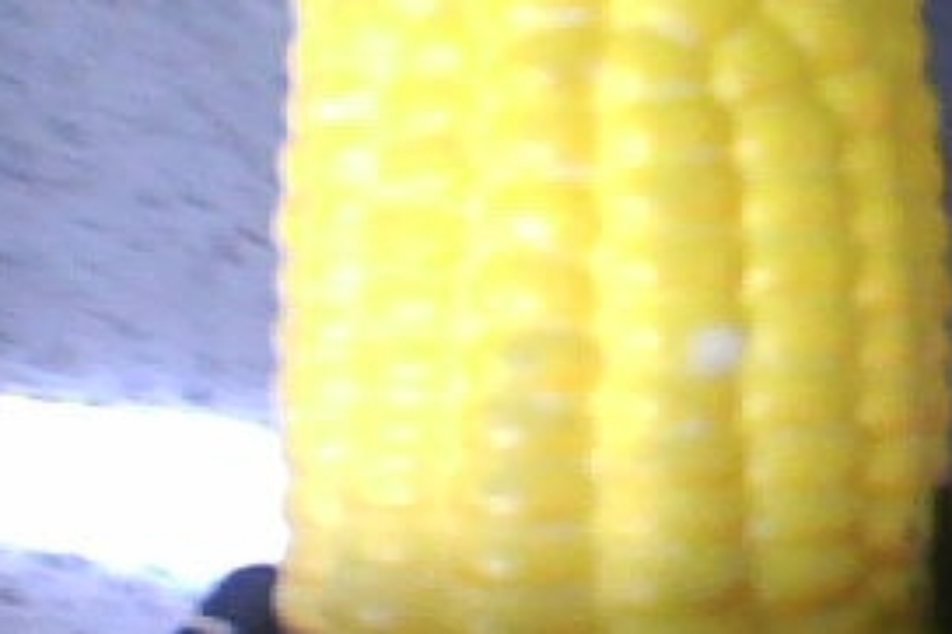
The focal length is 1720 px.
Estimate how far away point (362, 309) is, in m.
0.099
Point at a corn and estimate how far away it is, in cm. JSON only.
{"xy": [614, 225], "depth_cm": 9.5}
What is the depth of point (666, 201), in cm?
9.5
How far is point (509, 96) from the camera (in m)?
0.097
